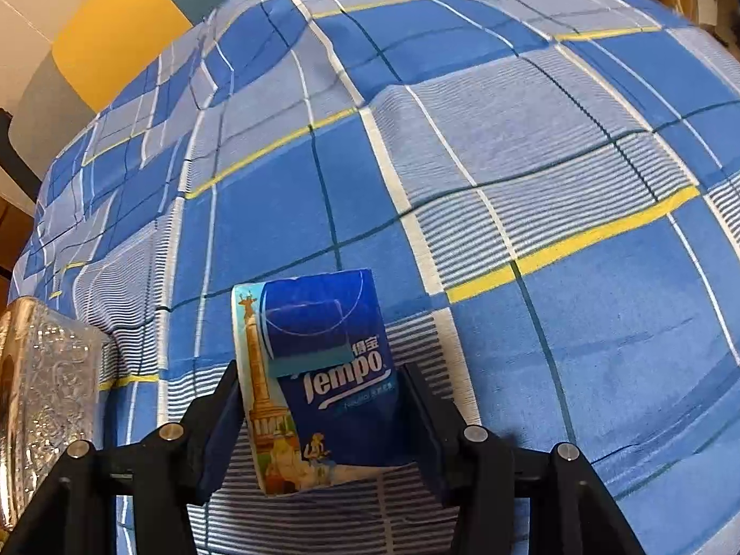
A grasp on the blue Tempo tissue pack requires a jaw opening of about 5 centimetres.
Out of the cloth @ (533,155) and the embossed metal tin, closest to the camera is the cloth.
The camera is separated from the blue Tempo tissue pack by 10 centimetres.
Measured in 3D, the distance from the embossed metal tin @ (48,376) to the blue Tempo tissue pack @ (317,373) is 20 centimetres.
